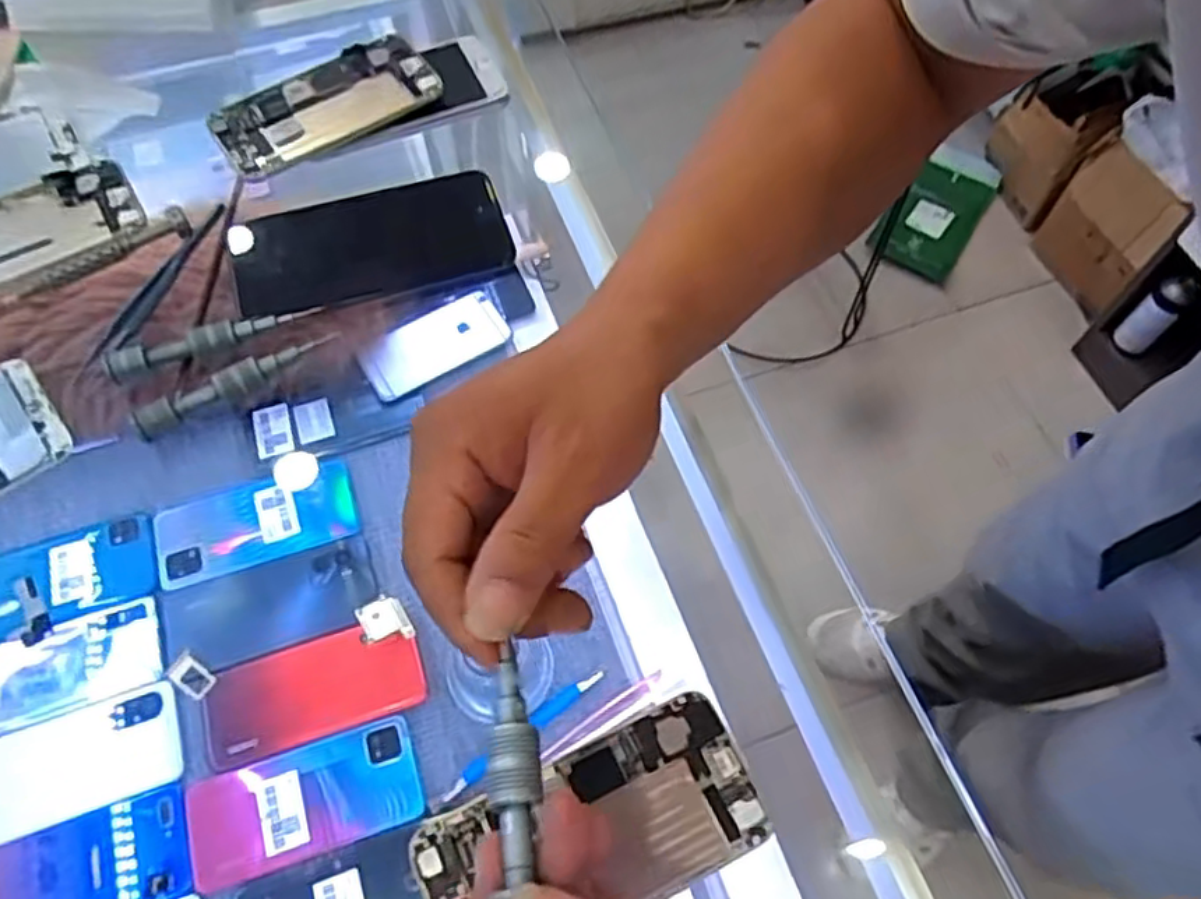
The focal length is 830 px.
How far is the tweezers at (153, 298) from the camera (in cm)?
45.9
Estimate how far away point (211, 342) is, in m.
0.432
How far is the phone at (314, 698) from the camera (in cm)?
63.0
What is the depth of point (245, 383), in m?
0.418
